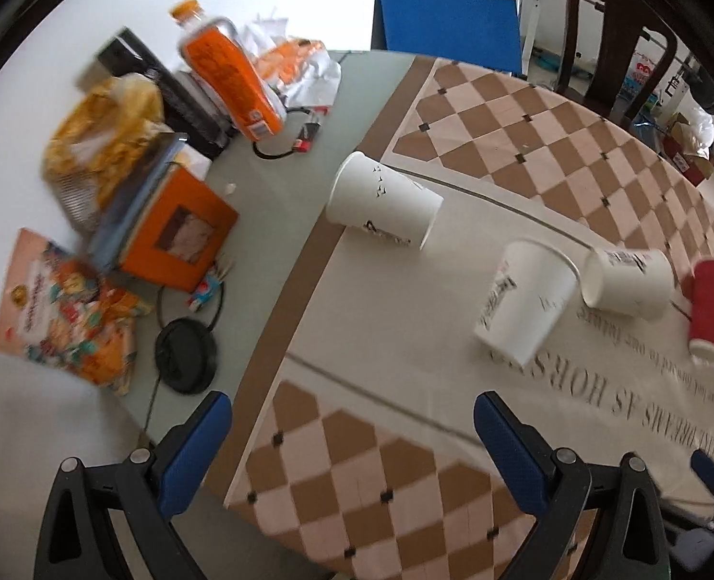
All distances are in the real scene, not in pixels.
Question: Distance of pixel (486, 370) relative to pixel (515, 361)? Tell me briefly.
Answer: Approximately 0.046 metres.

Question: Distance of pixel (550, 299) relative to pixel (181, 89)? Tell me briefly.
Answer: Approximately 0.468 metres.

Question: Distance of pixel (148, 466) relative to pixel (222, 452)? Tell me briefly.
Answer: Approximately 0.266 metres.

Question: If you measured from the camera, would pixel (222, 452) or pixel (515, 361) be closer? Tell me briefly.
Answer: The nearer one is pixel (515, 361).

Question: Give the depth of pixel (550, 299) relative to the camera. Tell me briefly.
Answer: Pixel (550, 299) sits about 0.191 metres away.

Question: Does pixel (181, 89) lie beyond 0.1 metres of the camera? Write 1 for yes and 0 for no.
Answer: 1

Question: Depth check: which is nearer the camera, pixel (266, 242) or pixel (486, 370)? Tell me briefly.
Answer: Should be pixel (486, 370).

